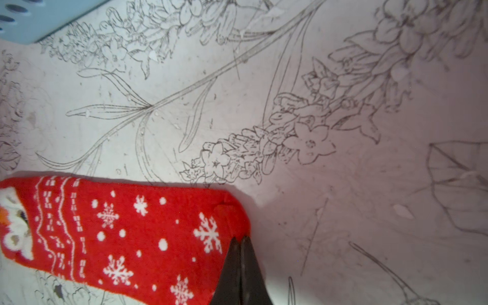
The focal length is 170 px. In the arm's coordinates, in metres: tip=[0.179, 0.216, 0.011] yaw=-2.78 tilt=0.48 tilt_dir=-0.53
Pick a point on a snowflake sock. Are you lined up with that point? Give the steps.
Snowflake sock: at (139, 242)
Spot straight below the gripper: (243, 241)
Gap right in the image ≈ -0.071 m
Gap up in the image ≈ -0.010 m
Image right, in the arm's axes = (cos(yaw), sin(yaw)) = (cos(-2.78), sin(-2.78)) = (-0.935, -0.354)
Image up, in the arm's axes = (-sin(yaw), cos(yaw)) = (0.354, -0.935)
Move = gap right × image right + gap up × image up = -0.071 × (-0.935, -0.354) + (-0.010) × (0.354, -0.935) = (0.063, 0.034) m
New position = tip + move = (0.179, 0.216) + (0.063, 0.034) = (0.242, 0.250) m
Distance to move = √(0.063² + 0.034²) = 0.072 m
Lined up (within 0.02 m)? 0.072 ≥ 0.02, so no
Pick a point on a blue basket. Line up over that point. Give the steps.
Blue basket: at (51, 11)
Spot straight below the gripper: (243, 241)
Gap right in the image ≈ -0.118 m
Gap up in the image ≈ 0.129 m
Image right, in the arm's axes = (cos(yaw), sin(yaw)) = (cos(-2.78), sin(-2.78)) = (-0.935, -0.354)
Image up, in the arm's axes = (-sin(yaw), cos(yaw)) = (0.354, -0.935)
Move = gap right × image right + gap up × image up = -0.118 × (-0.935, -0.354) + 0.129 × (0.354, -0.935) = (0.156, -0.079) m
New position = tip + move = (0.179, 0.216) + (0.156, -0.079) = (0.335, 0.137) m
Distance to move = √(0.156² + (-0.079)²) = 0.175 m
Lined up before the move (within 0.02 m)? 0.175 ≥ 0.02, so no
